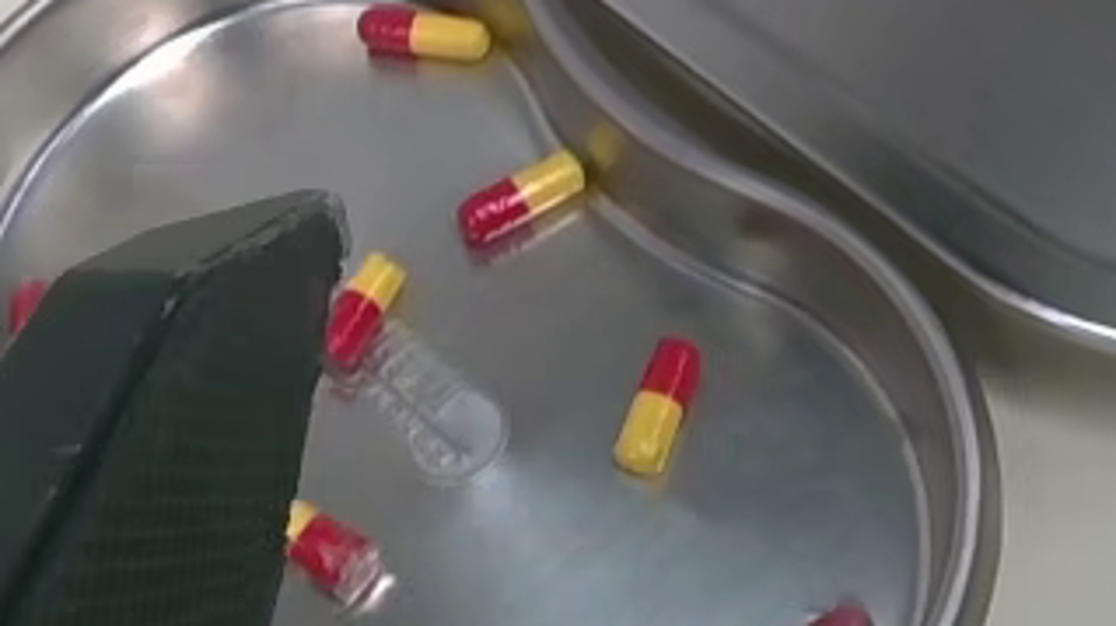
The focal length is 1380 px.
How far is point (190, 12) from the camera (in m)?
0.24
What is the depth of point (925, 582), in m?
0.17
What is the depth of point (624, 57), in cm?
22.0
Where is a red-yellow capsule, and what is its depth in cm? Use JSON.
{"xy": [673, 372], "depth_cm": 19.5}
